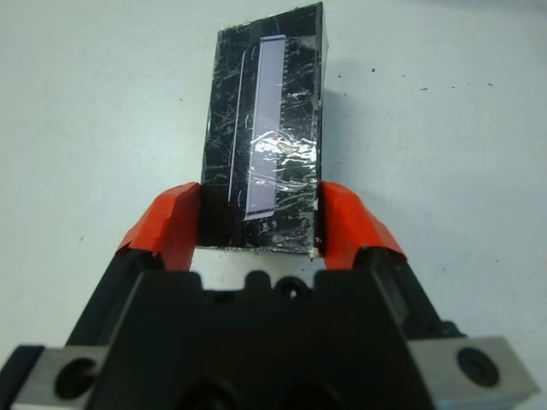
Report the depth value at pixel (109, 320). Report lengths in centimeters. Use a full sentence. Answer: The scene depth at pixel (109, 320) is 6.1 cm.
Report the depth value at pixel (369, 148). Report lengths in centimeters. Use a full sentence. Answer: The scene depth at pixel (369, 148) is 15.7 cm.
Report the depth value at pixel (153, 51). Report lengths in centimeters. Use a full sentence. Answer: The scene depth at pixel (153, 51) is 19.1 cm.
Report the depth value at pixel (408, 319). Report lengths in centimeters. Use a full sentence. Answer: The scene depth at pixel (408, 319) is 6.2 cm.
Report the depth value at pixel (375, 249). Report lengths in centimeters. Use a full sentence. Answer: The scene depth at pixel (375, 249) is 7.8 cm.
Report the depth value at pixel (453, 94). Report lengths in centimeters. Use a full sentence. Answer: The scene depth at pixel (453, 94) is 15.8 cm.
